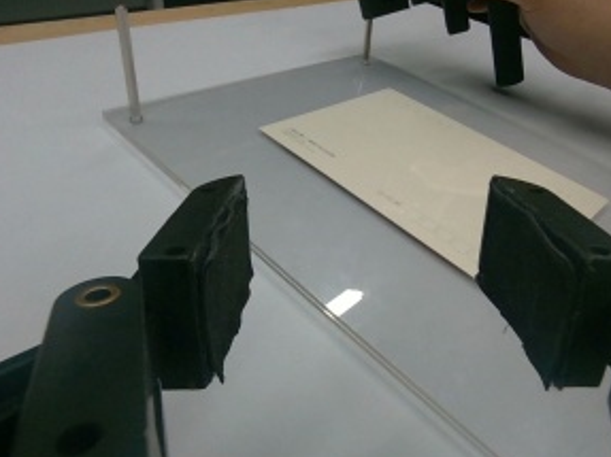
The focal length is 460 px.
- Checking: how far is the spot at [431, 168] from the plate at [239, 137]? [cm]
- around 12.2 cm
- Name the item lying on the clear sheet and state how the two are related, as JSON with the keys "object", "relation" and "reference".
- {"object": "cream card", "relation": "on", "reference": "clear sheet"}
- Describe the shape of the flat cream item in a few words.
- A flat rectangle.
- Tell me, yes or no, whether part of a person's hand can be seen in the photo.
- Yes, at the top right.
